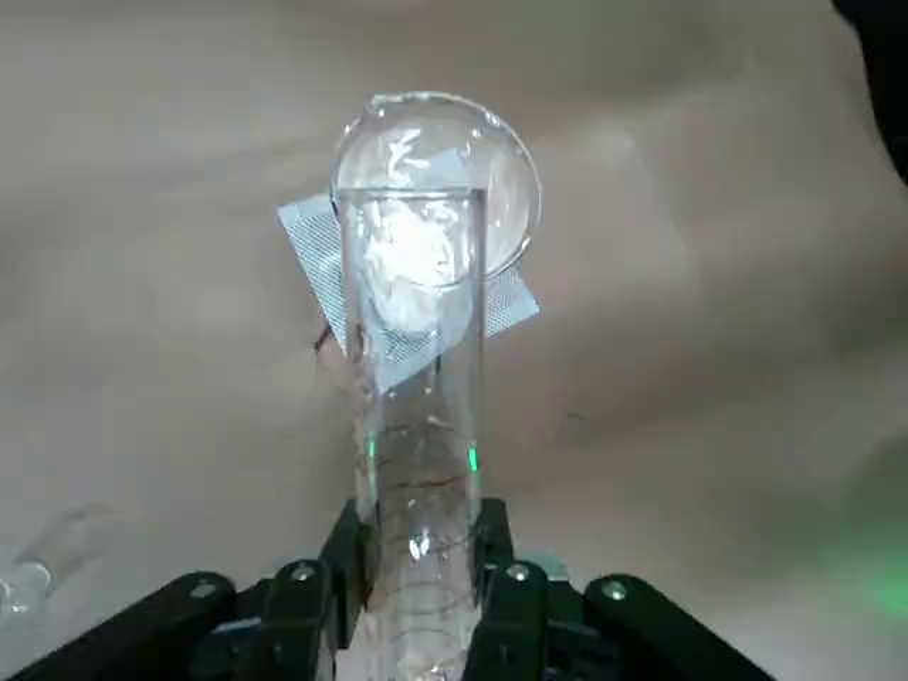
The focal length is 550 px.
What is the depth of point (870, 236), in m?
0.598
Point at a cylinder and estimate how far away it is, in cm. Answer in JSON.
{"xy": [414, 244], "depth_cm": 12.6}
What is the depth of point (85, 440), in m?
0.411
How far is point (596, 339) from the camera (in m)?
0.509
